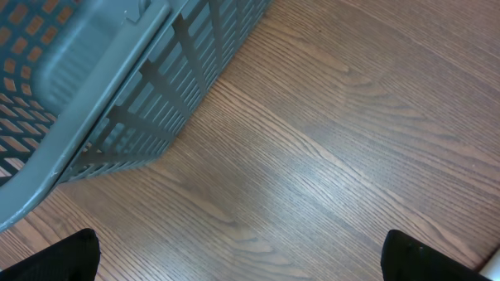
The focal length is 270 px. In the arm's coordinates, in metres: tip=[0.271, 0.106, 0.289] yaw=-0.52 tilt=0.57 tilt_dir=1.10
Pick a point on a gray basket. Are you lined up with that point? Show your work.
Gray basket: pixel (125, 60)
Where the gripper would land: (241, 197)
Offset right in the picture ≈ -0.058 m
Offset up in the picture ≈ 0.084 m
Picture right, in the arm's axes = (cos(yaw), sin(yaw)) = (cos(-0.52), sin(-0.52)) = (0.868, -0.497)
Picture up, in the arm's axes = (-sin(yaw), cos(yaw)) = (0.497, 0.868)
Move = offset right * picture right + offset up * picture up = -0.058 * (0.868, -0.497) + 0.084 * (0.497, 0.868) = (-0.009, 0.102) m
Goal = tip + move = (0.271, 0.106) + (-0.009, 0.102) = (0.262, 0.208) m
Distance to move = sqrt((-0.009)^2 + 0.102^2) = 0.102 m
Lined up (within 0.02 m)? 0.102 >= 0.02, so no
